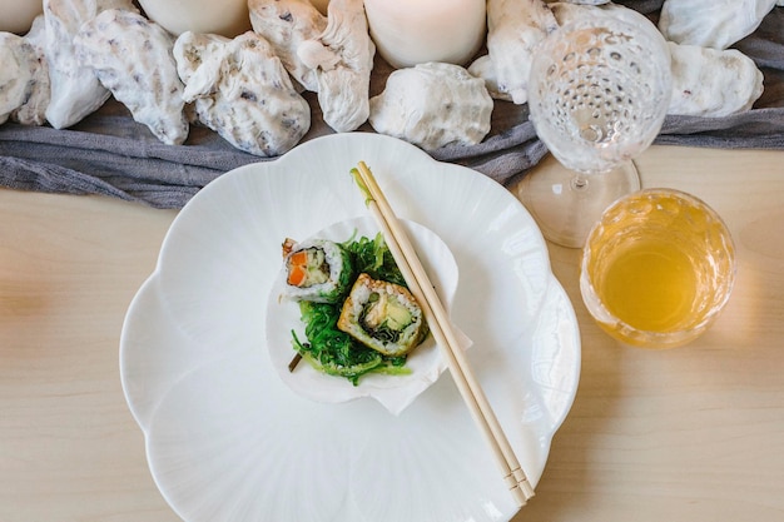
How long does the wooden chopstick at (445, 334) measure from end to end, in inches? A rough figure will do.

I make the wooden chopstick at (445, 334) about 8 in.

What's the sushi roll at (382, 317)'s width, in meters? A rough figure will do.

roughly 0.05 m

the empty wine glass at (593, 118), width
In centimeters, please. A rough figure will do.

Close to 8 cm.

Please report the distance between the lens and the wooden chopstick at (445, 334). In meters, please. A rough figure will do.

0.73 m, roughly.

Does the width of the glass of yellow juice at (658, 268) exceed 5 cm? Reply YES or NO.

YES.

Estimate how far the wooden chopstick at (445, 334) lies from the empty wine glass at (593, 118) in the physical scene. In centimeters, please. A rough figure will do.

Estimated: 16 cm.

